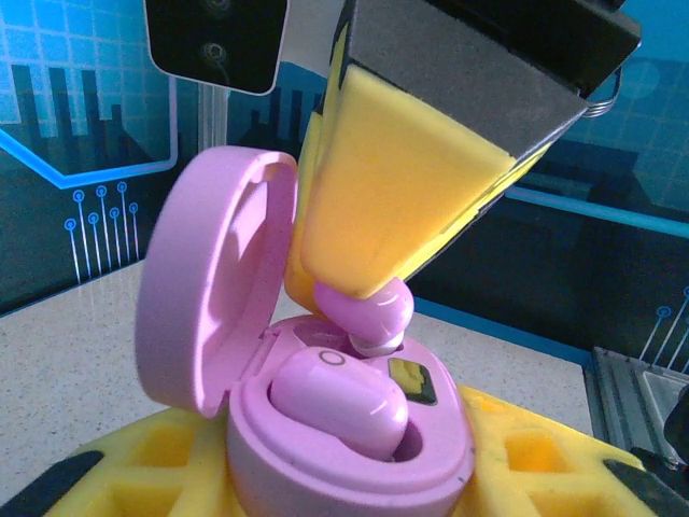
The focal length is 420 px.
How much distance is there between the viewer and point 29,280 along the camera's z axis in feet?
1.871

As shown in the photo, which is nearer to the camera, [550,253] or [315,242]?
[315,242]

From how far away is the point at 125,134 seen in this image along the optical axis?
0.645 metres

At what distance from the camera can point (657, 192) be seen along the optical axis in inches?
21.57

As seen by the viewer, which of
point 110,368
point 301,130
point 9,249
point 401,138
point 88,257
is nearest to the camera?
point 401,138

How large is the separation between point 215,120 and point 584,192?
24.59 inches

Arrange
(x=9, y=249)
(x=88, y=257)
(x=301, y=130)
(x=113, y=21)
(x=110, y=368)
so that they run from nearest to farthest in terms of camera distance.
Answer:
(x=110, y=368)
(x=9, y=249)
(x=113, y=21)
(x=88, y=257)
(x=301, y=130)

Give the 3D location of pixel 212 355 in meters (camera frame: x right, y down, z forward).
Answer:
(-0.023, 0.017, 0.074)

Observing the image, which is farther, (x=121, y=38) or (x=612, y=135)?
(x=121, y=38)

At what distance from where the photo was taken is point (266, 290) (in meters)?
0.096

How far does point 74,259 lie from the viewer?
0.624 metres

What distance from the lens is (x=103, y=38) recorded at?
22.58 inches

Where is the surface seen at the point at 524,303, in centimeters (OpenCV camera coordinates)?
(28.7, 7.2, 66.4)

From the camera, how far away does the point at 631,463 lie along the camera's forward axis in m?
0.060

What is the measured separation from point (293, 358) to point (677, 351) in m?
0.726

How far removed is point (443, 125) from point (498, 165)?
0.44 inches

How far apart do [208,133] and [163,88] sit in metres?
0.115

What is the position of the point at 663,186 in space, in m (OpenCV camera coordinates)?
(0.419, -0.093, 0.544)

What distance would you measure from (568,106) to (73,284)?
2.360 feet

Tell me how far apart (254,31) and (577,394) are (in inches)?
22.49

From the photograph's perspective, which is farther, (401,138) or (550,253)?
(550,253)

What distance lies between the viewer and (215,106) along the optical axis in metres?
0.761

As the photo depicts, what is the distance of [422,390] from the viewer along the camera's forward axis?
0.073 m
